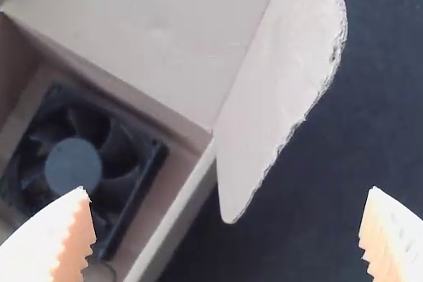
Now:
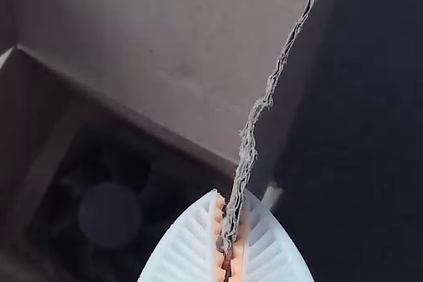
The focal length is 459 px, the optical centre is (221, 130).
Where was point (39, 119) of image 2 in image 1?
[12, 84]
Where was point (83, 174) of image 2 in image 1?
[50, 132]
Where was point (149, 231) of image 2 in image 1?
[108, 182]
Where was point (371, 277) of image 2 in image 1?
[313, 233]
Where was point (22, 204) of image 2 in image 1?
out of view
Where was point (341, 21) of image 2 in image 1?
hidden
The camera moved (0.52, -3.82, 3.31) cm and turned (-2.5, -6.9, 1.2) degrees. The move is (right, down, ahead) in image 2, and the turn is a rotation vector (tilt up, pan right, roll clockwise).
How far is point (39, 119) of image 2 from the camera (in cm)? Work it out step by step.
In image 1: (12, 84)
Lens distortion: too large to triangulate
Depth ≈ 29.5 cm
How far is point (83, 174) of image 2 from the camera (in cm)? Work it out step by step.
In image 1: (50, 132)
Lens distortion: too large to triangulate
Depth ≈ 27.9 cm
